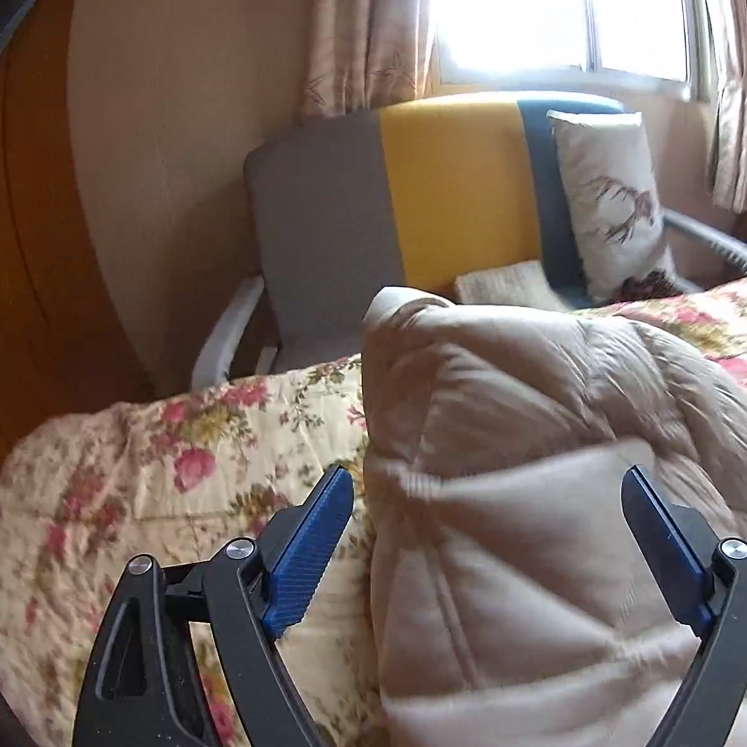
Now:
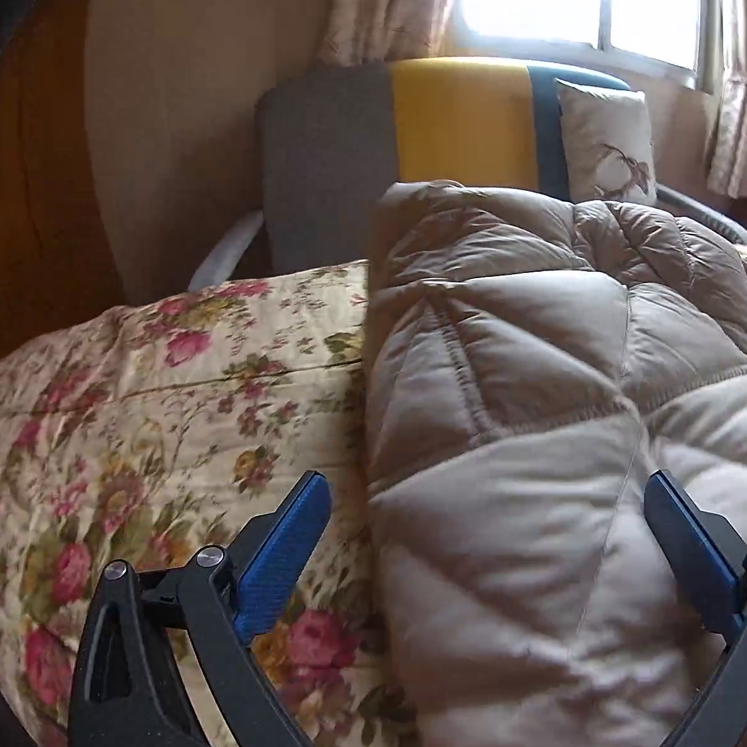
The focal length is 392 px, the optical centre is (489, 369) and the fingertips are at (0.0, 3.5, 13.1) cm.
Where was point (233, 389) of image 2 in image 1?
[242, 527]
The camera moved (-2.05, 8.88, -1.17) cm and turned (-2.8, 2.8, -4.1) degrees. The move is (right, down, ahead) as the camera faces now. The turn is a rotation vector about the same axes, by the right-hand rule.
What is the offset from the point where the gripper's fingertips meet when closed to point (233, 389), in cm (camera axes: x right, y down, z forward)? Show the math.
Match in image 1: (242, 527)
Lens distortion: too large to triangulate
Depth by eye ≈ 27.3 cm
Right of the camera ≈ -21.1 cm
Down from the camera ≈ 1.7 cm
Offset = (right, down, depth) - fingertips = (-21.1, 1.7, 27.3) - (0.0, 3.5, 13.1) = (-21.1, -1.8, 14.2) cm
Between the fingers? no
